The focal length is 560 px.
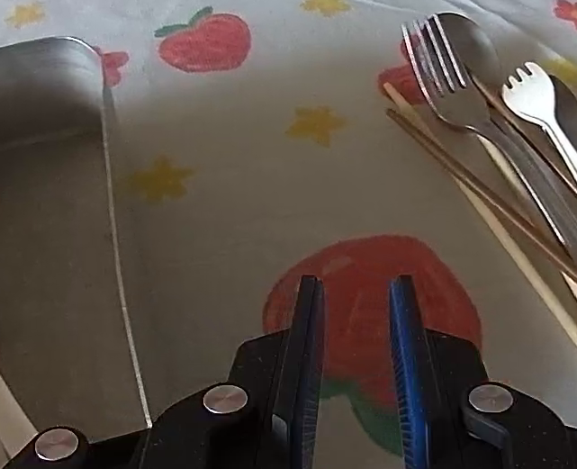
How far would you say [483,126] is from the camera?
238 mm

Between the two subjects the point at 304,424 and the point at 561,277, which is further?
the point at 561,277

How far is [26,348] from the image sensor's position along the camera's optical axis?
187 millimetres

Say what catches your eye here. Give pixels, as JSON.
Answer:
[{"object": "steel tray", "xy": [108, 174]}]

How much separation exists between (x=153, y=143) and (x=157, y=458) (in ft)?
0.609

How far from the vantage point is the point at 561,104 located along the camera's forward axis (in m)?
0.231

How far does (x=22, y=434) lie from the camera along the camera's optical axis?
0.495 feet

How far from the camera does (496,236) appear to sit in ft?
0.705

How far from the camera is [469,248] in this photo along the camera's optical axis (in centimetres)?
21.2

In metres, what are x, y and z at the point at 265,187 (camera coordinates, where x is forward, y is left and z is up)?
(0.227, 0.009, 0.019)

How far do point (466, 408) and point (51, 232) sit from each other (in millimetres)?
182

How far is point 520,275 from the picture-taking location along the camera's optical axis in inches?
8.10

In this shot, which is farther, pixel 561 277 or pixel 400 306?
pixel 561 277

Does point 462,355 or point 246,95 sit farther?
point 246,95

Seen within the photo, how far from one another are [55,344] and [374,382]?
11.5 centimetres

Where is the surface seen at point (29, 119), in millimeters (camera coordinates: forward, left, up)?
(222, 116, 47)

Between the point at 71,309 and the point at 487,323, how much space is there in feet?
0.506

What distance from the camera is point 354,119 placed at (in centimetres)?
24.7
